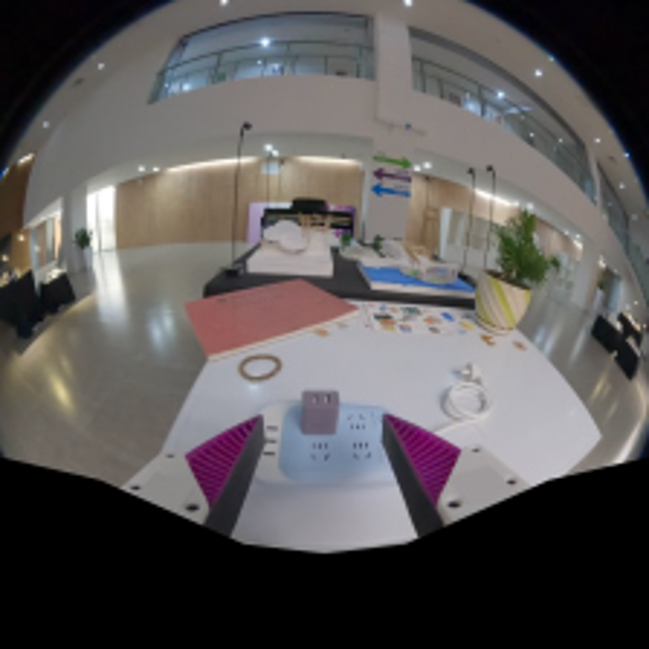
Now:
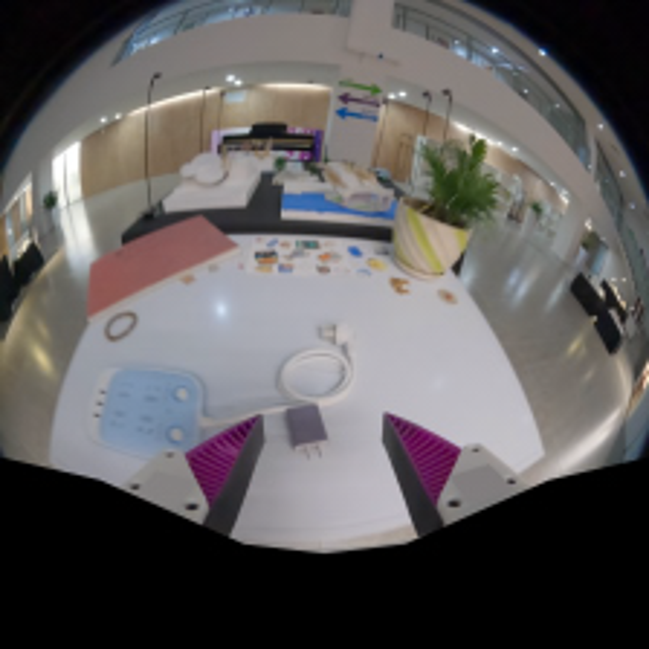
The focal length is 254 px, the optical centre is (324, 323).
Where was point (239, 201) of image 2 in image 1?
[325, 270]
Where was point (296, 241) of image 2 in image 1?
[401, 308]
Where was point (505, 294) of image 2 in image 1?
hidden
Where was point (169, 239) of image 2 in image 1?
[279, 295]
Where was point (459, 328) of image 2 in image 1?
[534, 366]
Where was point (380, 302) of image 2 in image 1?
[482, 352]
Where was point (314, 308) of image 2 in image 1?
[442, 357]
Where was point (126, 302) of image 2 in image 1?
[257, 346]
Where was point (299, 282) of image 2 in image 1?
[421, 339]
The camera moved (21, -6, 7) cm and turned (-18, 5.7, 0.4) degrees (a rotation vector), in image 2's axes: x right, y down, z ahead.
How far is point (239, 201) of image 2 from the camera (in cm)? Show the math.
Same point in image 1: (325, 270)
Lens distortion: too large to triangulate
Depth ≈ 78.8 cm
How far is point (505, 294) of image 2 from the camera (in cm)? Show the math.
Same point in image 1: hidden, so can't triangulate
Depth ≈ 230.8 cm
